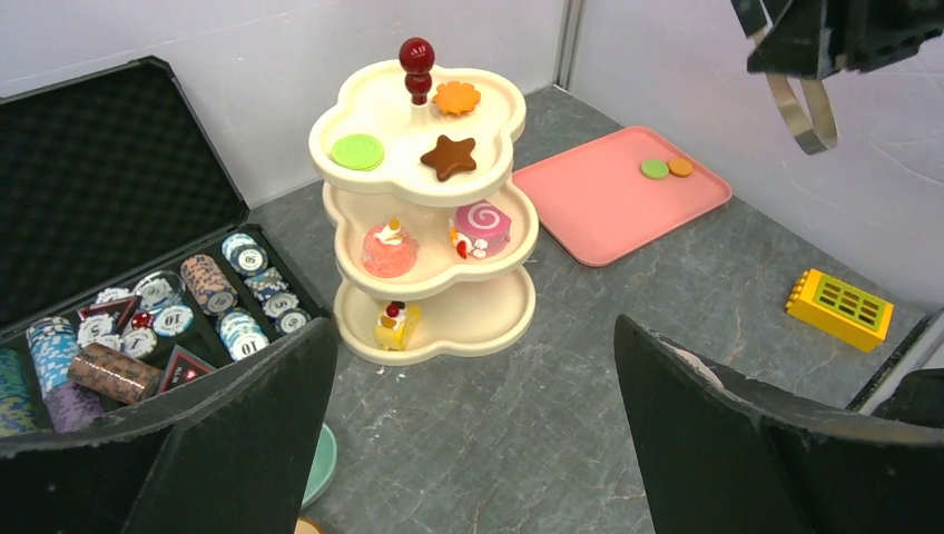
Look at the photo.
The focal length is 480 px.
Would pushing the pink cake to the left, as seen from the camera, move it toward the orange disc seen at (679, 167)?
No
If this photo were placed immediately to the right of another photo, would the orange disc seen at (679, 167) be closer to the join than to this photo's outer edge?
No
